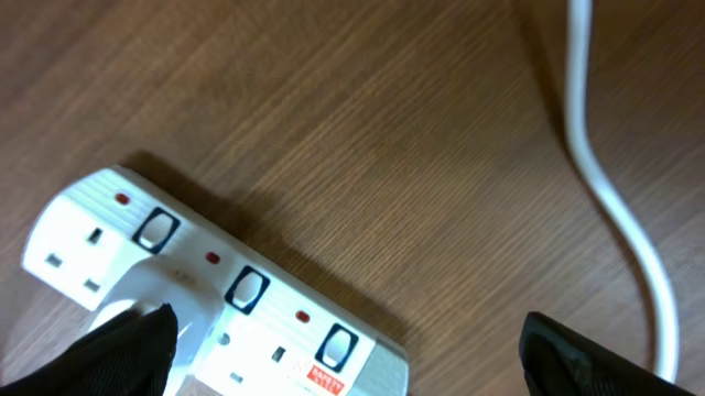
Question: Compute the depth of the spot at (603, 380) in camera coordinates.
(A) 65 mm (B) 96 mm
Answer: A

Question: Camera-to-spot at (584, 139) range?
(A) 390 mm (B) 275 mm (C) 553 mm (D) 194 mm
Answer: D

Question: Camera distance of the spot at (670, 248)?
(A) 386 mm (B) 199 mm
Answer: B

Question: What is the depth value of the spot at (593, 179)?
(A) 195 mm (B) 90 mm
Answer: A

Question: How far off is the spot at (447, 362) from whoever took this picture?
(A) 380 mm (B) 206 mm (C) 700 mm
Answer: B

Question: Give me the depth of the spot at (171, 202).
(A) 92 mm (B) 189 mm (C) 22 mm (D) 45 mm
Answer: B

